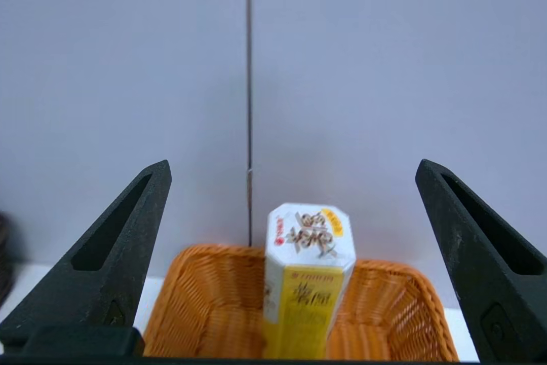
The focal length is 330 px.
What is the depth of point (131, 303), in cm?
8.4
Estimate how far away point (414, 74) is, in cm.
26.2
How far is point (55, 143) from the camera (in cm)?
34.2
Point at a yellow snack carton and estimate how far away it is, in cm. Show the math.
Location: (309, 240)
Edge pixels: (265, 280), (347, 283)
Size in pixels = √((347 - 265)² + (283 - 280)²) = 82 px
Physical size ≈ 5.8 cm
Distance = focal length · physical size / size in pixels = 330 · 5.8 / 82 = 23.3 cm
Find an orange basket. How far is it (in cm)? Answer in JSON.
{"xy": [390, 328], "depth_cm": 39.8}
